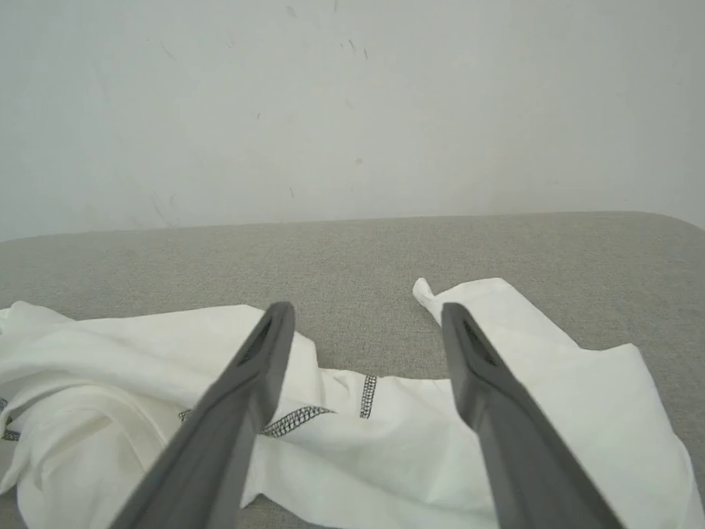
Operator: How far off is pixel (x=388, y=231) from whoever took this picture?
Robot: approx. 18in
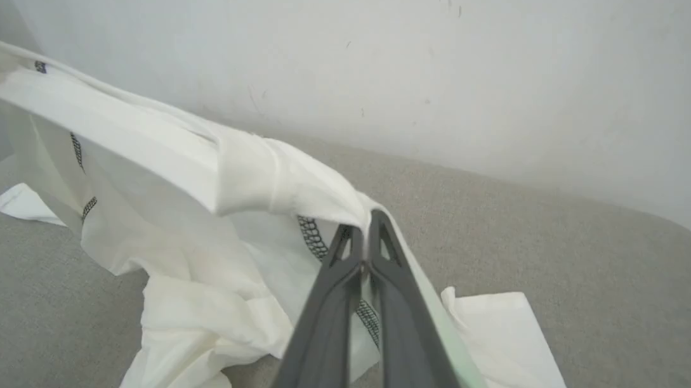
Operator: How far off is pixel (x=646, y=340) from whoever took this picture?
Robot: approx. 11in
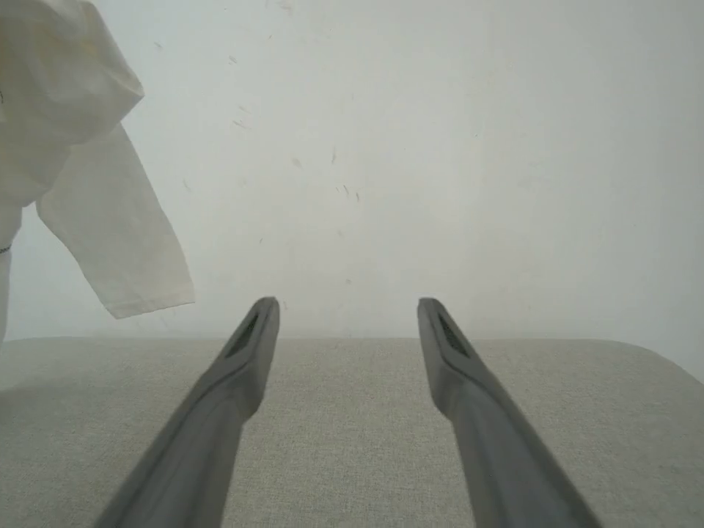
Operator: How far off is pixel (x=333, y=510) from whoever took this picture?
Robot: approx. 10in
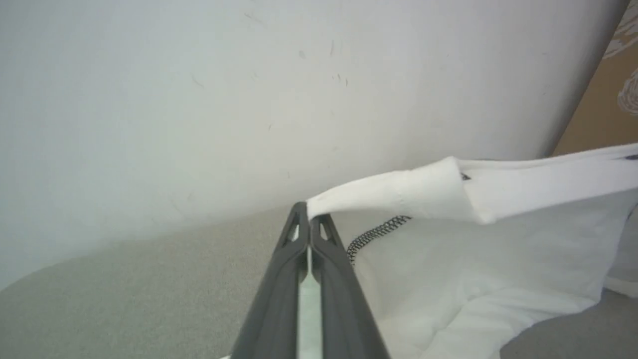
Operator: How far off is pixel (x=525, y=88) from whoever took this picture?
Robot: approx. 27in
